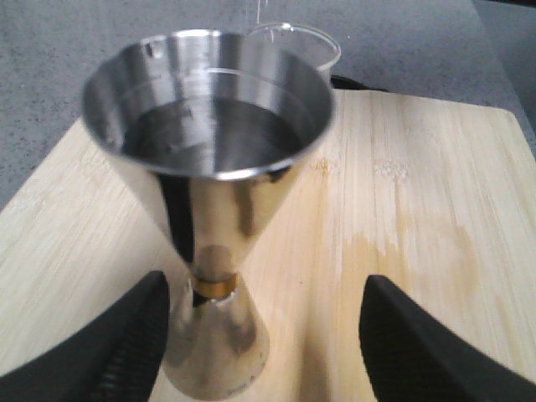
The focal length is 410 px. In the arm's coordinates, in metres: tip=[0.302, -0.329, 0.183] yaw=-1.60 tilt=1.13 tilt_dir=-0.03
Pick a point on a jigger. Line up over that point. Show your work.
Jigger: pixel (205, 117)
Going straight down, the gripper lands at: (267, 301)
Gap right in the image ≈ -0.016 m
Gap up in the image ≈ 0.021 m
Image right, in the arm's axes = (cos(yaw), sin(yaw)) = (cos(-1.60), sin(-1.60)) = (-0.029, -1.000)
Image up, in the arm's axes = (-sin(yaw), cos(yaw)) = (1.000, -0.029)
Move = gap right × image right + gap up × image up = -0.016 × (-0.029, -1.000) + 0.021 × (1.000, -0.029) = (0.021, 0.015) m
Goal = tip + move = (0.302, -0.329) + (0.021, 0.015) = (0.323, -0.314) m
Length of the move = √(0.021² + 0.015²) = 0.026 m
Lined up before moving (within 0.02 m)? 0.026 ≥ 0.02, so no
